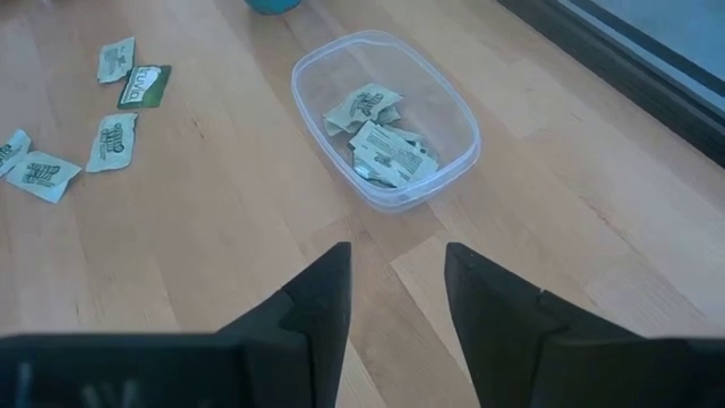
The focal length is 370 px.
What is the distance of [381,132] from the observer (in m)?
0.28

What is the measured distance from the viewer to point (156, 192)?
0.29m

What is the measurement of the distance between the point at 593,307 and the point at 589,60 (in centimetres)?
21.5

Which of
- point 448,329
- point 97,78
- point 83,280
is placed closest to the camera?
point 448,329

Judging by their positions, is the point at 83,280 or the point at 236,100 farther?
the point at 236,100

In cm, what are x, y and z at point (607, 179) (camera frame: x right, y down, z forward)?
(17.8, -1.8, 26.6)

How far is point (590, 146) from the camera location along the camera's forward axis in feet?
0.92

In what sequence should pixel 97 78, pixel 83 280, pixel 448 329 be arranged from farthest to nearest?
pixel 97 78 > pixel 83 280 > pixel 448 329

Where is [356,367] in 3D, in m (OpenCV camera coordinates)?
(-0.004, 0.098, 0.219)

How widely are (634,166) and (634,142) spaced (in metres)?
0.02

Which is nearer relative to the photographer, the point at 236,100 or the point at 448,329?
the point at 448,329

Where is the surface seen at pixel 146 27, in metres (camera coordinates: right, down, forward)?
(-0.234, -0.191, 0.394)

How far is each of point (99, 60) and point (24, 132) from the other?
0.10 m

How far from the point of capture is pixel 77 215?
0.29 metres

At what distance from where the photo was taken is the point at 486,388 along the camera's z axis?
3.11 inches

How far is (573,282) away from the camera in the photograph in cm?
23.3

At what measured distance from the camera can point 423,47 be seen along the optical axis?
0.35 meters

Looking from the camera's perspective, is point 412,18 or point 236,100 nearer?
point 236,100

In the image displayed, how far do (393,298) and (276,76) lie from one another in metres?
0.23

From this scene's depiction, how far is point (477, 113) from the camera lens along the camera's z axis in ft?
1.00

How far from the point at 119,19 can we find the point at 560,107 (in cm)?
46.2

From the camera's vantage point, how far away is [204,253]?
0.863 feet

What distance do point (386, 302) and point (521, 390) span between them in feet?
0.57
